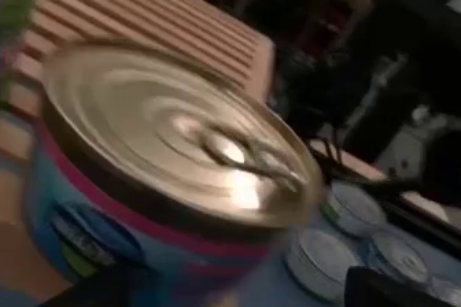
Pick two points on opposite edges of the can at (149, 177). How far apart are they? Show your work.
Physical size ≈ 6.7 cm
Endpoints: (39, 123), (278, 242)
Apparent size = √((278 − 39)² + (242 − 123)²) = 267 px
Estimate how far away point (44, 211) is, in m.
0.116
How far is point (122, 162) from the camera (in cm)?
10.0
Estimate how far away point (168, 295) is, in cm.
12.0
